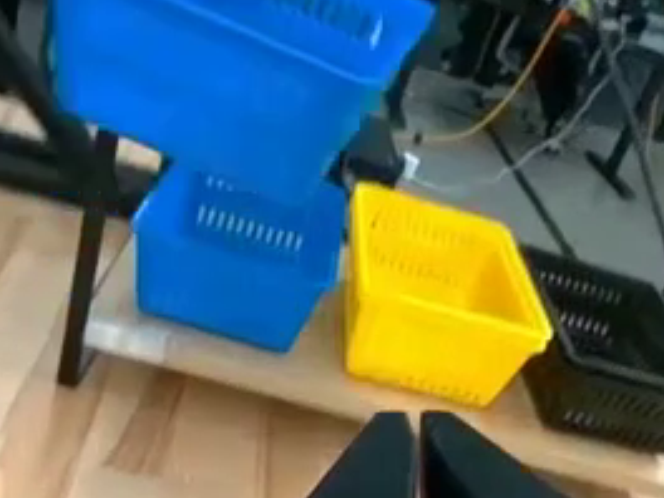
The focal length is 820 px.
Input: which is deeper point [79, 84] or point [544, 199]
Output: point [544, 199]
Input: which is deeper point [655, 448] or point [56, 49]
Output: point [655, 448]
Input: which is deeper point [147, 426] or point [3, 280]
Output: point [3, 280]
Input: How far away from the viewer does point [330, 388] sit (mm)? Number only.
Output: 455
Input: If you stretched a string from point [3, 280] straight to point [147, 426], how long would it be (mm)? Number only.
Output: 154
